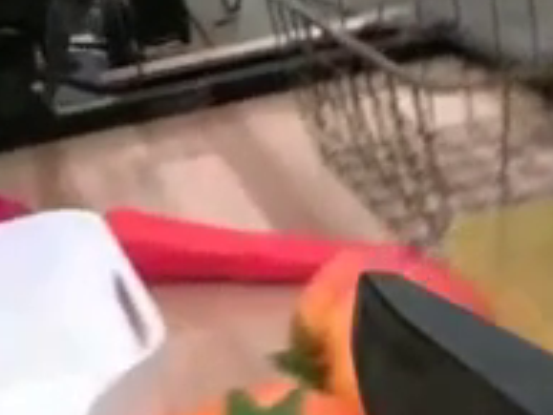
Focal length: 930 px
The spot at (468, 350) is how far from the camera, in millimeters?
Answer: Approx. 89 mm
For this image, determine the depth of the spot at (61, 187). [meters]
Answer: Approx. 0.632 m
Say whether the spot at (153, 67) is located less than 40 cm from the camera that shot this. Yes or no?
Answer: No
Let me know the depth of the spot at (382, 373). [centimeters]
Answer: Approx. 10.2 cm
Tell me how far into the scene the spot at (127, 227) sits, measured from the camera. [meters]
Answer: Approx. 0.491 m
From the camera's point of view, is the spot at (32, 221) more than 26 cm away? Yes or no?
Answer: Yes
